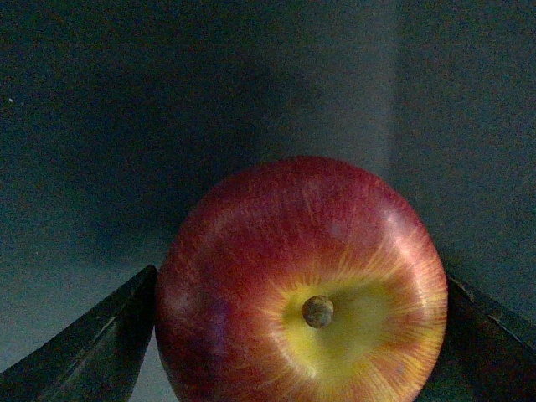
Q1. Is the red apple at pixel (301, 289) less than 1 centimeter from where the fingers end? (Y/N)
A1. N.

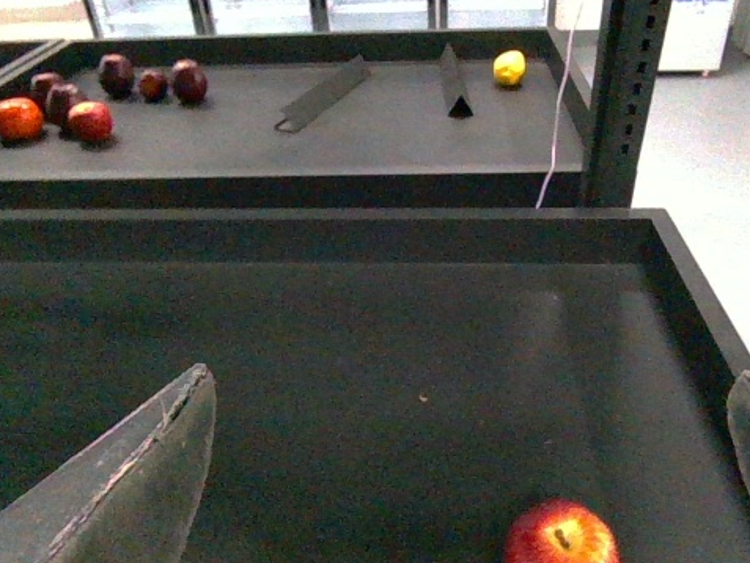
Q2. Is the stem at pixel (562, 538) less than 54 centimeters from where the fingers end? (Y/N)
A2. Y.

